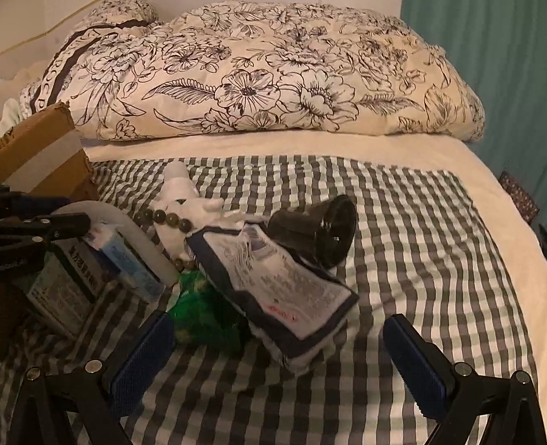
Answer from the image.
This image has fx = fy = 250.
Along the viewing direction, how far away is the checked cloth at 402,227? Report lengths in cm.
I'd say 22.9 centimeters.
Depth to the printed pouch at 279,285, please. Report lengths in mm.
169 millimeters or so.
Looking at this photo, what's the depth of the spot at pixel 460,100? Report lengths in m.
About 0.377 meters from the camera.
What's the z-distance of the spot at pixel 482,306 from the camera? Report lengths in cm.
That's 15.7 centimeters.
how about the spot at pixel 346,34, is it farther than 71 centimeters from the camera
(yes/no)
no
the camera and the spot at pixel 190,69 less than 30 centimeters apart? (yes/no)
no
